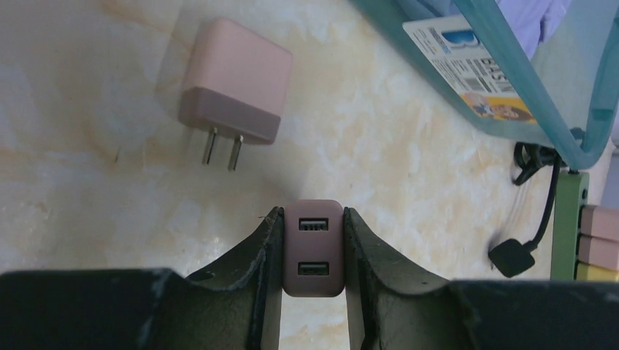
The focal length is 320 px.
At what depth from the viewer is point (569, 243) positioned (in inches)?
18.77

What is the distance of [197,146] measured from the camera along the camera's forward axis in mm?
151

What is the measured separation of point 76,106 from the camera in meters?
0.122

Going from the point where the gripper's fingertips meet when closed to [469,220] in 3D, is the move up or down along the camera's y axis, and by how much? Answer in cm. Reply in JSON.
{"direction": "down", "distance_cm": 2.7}

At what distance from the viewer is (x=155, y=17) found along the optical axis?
135 mm

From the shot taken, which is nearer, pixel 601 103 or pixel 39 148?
pixel 39 148

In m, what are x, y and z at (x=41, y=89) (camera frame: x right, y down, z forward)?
(-0.101, -0.032, 0.115)

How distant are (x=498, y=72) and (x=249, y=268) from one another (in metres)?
0.184

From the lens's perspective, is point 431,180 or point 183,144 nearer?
point 183,144

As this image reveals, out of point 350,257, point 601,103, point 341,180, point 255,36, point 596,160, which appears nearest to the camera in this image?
point 350,257

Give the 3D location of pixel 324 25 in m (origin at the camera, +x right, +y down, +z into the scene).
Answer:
(0.006, -0.089, 0.187)

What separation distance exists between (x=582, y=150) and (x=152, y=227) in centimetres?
30.3

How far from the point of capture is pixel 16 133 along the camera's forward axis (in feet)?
0.370

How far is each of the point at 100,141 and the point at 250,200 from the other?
0.074m

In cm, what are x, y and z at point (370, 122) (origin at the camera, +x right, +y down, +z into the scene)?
(3.9, -3.6, 21.9)

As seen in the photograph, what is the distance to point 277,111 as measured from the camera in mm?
144

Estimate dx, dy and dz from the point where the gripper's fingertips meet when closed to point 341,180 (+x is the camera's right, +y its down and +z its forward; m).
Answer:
(0.018, -0.016, 0.059)

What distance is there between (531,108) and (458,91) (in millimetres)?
55

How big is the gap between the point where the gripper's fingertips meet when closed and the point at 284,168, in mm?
43

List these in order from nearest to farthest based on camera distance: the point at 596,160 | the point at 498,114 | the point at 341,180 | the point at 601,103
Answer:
the point at 341,180 → the point at 498,114 → the point at 596,160 → the point at 601,103

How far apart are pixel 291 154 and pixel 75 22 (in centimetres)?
11.1

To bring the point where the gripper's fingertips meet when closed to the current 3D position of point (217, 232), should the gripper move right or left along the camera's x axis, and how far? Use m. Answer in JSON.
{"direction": "left", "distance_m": 0.050}

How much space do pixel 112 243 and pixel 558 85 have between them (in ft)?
1.293

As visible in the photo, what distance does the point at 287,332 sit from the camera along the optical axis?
196 mm

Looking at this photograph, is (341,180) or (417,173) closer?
(341,180)

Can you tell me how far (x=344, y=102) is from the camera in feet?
0.665

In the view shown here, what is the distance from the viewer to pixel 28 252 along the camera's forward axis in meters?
0.118
